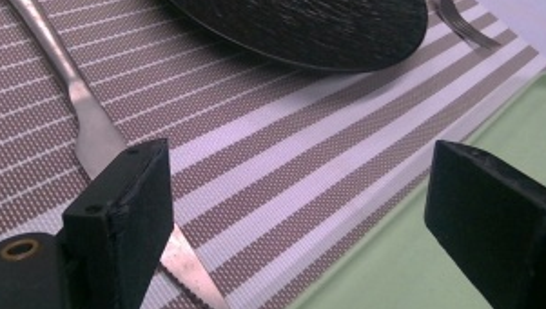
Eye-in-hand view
the knife at 80,115 observed depth - 175 mm
closer to viewer the point at 285,22 vs the fork at 458,17 - the point at 285,22
larger camera distance the point at 394,24 or the point at 418,171 - the point at 394,24
the point at 507,129 distance from viewpoint - 266 mm
